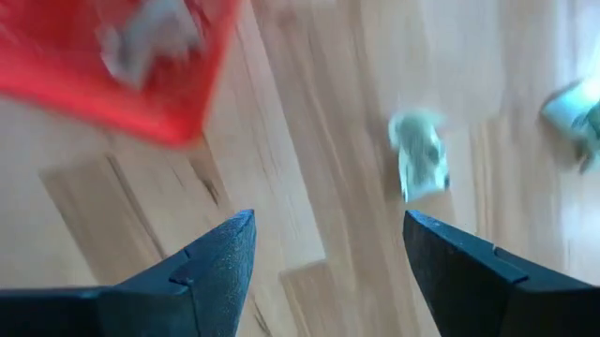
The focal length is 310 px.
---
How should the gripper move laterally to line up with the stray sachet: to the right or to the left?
right
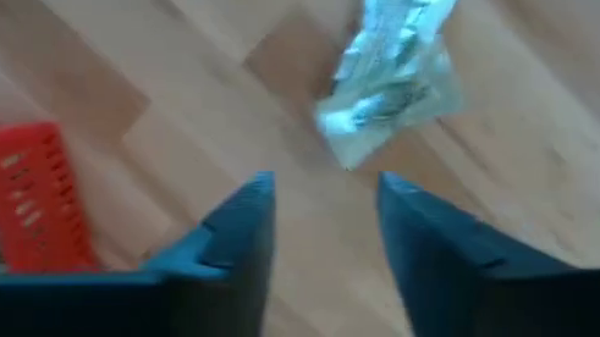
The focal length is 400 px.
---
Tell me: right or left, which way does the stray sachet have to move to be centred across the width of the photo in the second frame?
left
